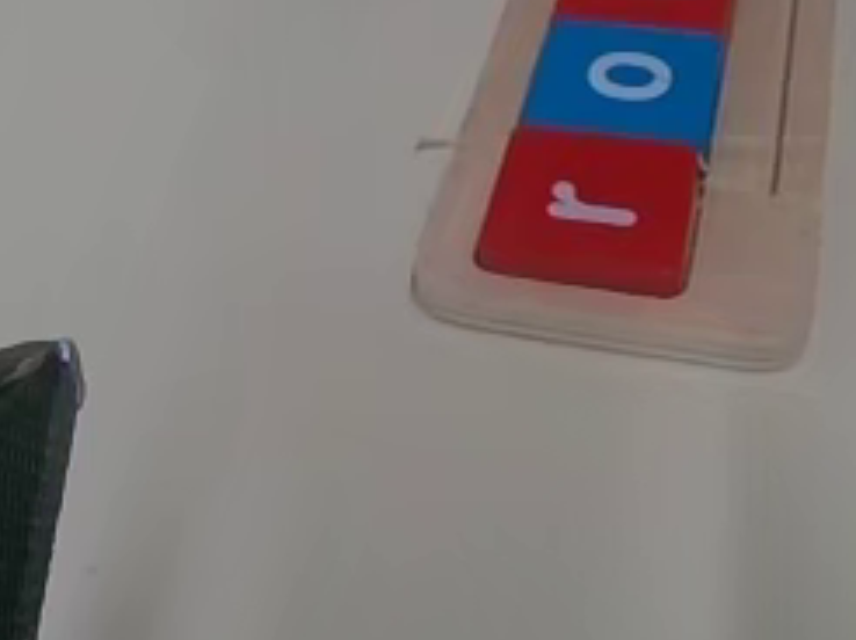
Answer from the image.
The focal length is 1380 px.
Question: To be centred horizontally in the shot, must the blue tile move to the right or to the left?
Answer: left

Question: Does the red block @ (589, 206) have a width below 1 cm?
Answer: no

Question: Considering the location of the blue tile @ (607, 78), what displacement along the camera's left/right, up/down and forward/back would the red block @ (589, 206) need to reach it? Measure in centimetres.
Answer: 0.6 right, 2.2 up and 2.3 forward

